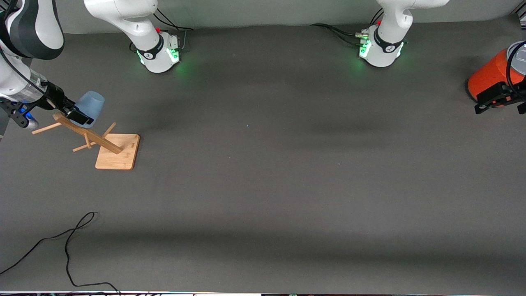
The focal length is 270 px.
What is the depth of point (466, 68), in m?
1.206
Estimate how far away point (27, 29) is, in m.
0.562
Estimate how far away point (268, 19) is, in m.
1.316
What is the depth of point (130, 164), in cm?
110.1
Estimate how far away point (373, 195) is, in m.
1.024
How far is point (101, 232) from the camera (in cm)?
101.6
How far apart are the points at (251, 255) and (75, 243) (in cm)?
66.5
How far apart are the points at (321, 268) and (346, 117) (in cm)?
60.9
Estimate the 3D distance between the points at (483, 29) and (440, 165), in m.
0.762
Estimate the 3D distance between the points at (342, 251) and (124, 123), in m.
1.042
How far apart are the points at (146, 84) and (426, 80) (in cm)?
127.7
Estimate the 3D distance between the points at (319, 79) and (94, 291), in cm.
121.5
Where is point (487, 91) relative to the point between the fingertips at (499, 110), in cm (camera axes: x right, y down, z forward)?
-7.6, -3.0, -5.7
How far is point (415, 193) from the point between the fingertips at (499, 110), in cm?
49.0
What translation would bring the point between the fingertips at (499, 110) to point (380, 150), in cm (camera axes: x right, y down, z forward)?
-5.7, 9.4, 48.2
